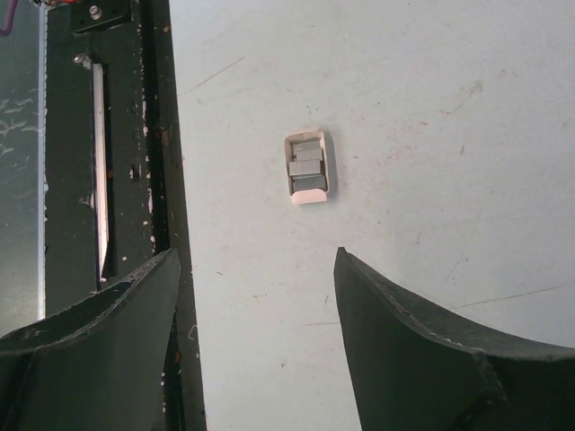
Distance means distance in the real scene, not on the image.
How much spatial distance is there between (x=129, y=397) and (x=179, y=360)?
10.29 inches

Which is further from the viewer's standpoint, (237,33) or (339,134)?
(237,33)

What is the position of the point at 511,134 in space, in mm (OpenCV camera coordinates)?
(178, -65, 320)

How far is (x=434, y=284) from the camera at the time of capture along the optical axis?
0.307 metres

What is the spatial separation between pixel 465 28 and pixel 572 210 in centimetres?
17.4

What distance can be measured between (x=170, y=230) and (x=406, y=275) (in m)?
0.211

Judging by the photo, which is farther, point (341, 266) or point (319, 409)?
point (319, 409)

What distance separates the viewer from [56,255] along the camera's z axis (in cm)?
36.3

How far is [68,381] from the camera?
0.060 metres

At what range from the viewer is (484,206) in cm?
31.3

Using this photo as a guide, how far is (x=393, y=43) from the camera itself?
353 millimetres

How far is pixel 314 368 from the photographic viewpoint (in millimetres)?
309

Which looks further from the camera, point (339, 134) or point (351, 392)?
point (339, 134)

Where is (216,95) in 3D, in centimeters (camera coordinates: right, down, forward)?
(-7.0, -11.7, 37.4)

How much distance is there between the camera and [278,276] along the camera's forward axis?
32.8cm

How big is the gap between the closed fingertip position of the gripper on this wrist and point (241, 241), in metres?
0.194

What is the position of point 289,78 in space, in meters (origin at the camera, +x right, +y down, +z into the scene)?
(0.001, -0.128, 0.364)

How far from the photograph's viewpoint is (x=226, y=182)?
354 millimetres

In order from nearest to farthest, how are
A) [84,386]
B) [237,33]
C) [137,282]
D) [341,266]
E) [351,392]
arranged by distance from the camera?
[84,386]
[137,282]
[341,266]
[351,392]
[237,33]

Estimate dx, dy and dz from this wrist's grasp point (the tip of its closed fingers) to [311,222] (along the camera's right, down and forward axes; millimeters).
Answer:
(32, -11, 184)

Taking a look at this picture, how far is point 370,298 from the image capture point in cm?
10.3

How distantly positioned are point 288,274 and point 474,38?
25.7 cm

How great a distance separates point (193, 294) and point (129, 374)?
25.8 cm

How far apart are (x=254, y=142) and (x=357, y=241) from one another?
5.09 inches

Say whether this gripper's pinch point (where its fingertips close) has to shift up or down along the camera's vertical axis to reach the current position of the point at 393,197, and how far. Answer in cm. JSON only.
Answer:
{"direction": "up", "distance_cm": 3.2}

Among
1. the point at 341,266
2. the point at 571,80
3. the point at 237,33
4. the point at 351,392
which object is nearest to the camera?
the point at 341,266

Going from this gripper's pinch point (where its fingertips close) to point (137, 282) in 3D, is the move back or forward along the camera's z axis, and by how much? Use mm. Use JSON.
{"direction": "back", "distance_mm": 45}
